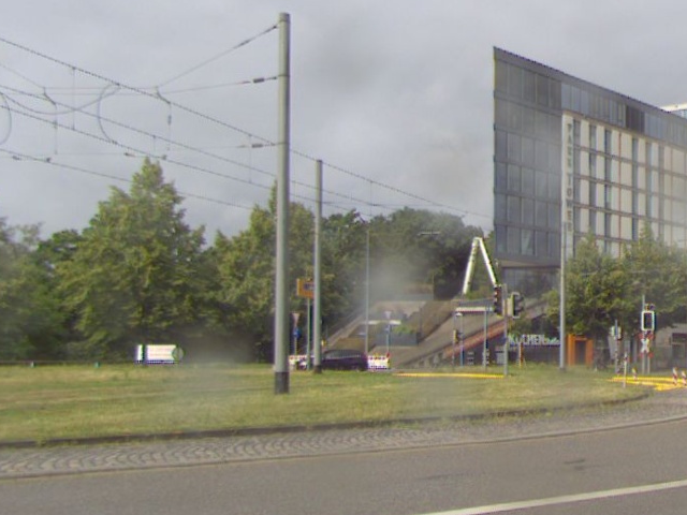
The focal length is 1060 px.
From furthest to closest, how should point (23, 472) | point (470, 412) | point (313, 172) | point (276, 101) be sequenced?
point (313, 172) → point (276, 101) → point (470, 412) → point (23, 472)

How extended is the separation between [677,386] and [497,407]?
56.9 feet

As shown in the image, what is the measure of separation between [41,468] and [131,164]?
6398 centimetres

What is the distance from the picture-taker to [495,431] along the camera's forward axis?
1453cm

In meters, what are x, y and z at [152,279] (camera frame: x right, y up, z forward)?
(-11.49, -1.45, 71.20)

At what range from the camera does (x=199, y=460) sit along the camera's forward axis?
461 inches

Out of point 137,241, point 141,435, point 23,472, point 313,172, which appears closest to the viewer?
point 23,472

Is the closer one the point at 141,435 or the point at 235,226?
the point at 141,435

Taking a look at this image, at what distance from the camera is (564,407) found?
708 inches

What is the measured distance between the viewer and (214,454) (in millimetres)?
12264

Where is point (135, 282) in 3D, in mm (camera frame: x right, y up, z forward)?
(-12430, -1625, 70875)

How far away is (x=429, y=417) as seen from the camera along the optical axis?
1592cm

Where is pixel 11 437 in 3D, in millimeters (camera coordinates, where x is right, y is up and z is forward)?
(-3697, -2019, 13285)

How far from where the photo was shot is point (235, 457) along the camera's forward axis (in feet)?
39.5

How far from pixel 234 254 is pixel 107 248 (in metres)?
7.76

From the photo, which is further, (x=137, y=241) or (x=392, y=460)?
(x=137, y=241)

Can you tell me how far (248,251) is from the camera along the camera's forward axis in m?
73.0

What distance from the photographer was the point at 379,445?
43.5 ft

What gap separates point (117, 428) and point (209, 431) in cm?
107

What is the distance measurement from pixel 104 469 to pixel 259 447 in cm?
188

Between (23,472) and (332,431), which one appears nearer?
(23,472)

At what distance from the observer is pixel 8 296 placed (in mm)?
72269

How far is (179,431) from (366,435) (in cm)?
234
